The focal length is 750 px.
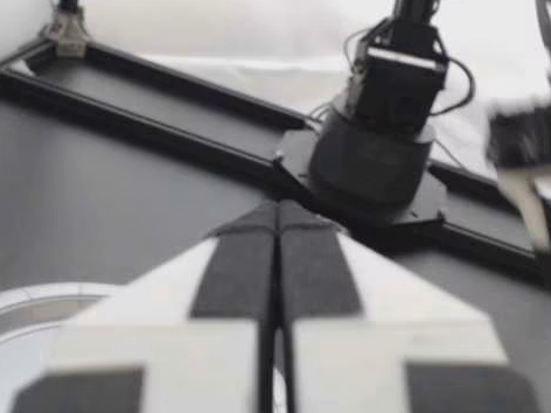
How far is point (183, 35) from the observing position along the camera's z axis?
41.17 inches

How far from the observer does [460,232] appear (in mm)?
762

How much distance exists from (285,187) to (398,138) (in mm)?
127

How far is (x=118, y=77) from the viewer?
2.938 feet

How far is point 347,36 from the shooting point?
1.113m

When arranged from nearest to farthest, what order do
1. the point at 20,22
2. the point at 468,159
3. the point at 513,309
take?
the point at 513,309 < the point at 20,22 < the point at 468,159

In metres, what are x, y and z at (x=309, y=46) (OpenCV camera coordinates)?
(0.051, -0.239, 1.103)

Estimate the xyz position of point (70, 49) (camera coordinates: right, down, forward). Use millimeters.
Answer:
(-250, -192, 909)

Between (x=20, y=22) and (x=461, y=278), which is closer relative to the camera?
(x=461, y=278)

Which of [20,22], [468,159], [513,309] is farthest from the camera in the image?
[468,159]

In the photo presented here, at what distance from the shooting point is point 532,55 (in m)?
1.021

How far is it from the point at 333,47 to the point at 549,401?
66.8 centimetres

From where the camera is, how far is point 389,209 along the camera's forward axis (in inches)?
29.41

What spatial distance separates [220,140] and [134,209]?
19.2 centimetres

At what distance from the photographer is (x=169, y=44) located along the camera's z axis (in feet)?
3.432

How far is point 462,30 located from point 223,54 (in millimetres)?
342

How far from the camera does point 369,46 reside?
2.264 feet

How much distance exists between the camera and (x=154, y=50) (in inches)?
41.04

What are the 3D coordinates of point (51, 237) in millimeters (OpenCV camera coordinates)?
(-178, 25, 596)

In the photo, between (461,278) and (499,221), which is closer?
(461,278)

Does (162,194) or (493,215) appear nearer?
(162,194)

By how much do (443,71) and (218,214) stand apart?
0.246 metres

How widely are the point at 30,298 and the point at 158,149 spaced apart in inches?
11.28
